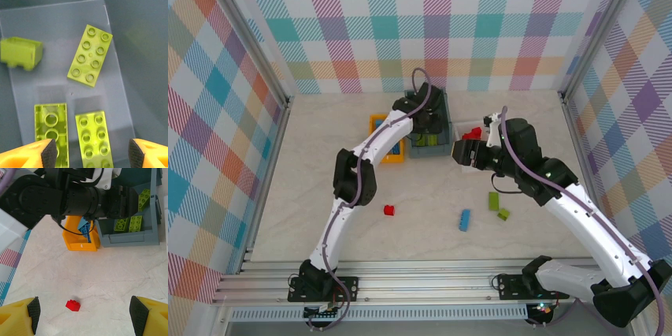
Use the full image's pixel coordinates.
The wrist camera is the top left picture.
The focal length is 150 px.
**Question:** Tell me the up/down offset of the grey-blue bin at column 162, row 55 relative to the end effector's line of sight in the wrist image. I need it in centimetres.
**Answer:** up 4.7

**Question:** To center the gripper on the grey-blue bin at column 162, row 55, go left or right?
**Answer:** right

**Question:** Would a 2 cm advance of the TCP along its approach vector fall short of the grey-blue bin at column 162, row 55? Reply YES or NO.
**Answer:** YES

